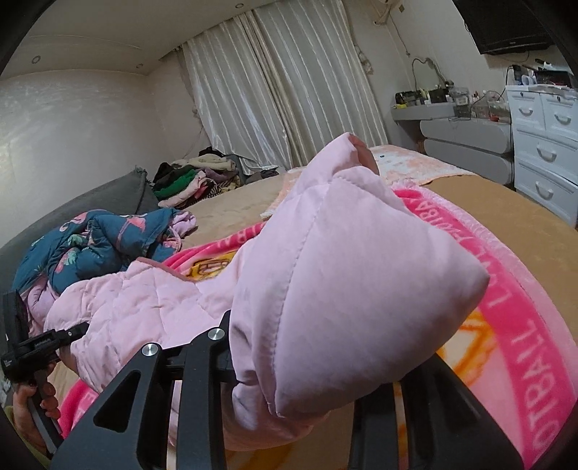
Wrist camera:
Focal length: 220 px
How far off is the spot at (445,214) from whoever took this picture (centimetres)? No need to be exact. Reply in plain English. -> Measured from the camera, the spot at (445,214) is 39 cm away.
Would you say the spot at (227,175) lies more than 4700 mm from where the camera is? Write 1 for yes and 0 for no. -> 0
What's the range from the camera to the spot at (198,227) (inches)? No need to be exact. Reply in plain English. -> Seen from the camera, the spot at (198,227) lies at a depth of 44 in.
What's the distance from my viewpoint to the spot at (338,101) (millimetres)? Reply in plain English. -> The spot at (338,101) is at a depth of 2217 mm.
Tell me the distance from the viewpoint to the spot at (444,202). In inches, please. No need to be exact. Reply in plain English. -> The spot at (444,202) has a depth from the camera of 17 in.
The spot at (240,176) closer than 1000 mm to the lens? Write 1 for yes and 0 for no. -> 0
